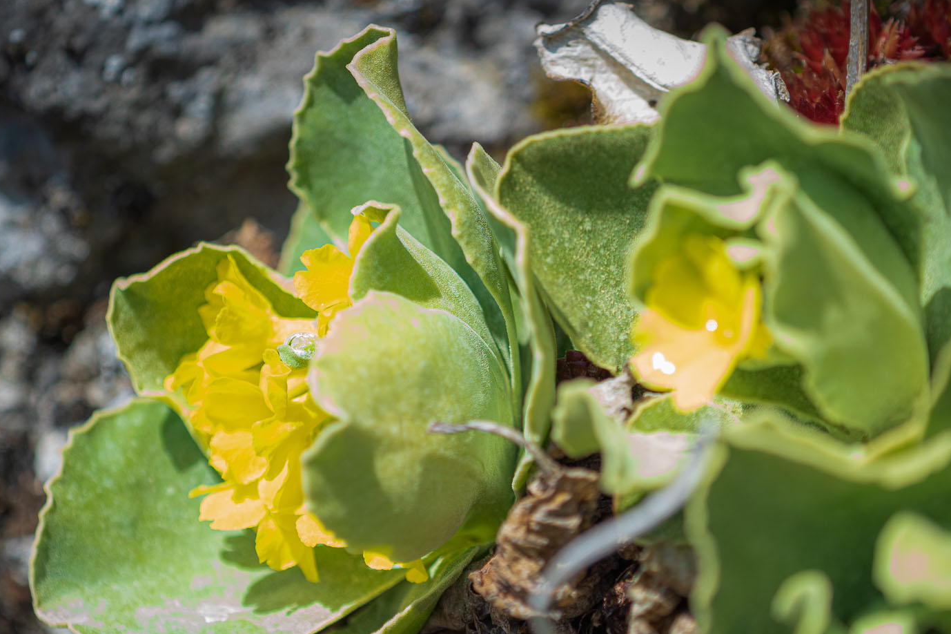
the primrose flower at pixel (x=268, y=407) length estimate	3.8 cm
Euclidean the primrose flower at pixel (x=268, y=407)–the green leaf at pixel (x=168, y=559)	2.9 cm
